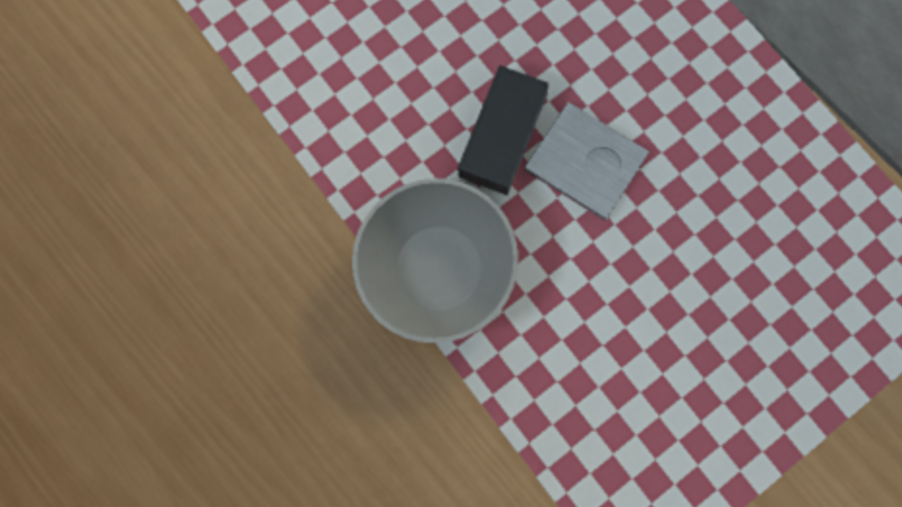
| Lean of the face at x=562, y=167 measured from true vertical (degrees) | 90 |
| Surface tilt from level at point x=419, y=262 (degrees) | 1 |
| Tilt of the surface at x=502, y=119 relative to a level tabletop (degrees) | 0 |
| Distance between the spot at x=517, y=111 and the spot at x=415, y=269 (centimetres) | 13 |
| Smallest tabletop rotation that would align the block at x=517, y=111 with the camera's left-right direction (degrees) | 68 |
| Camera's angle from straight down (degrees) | 10 |
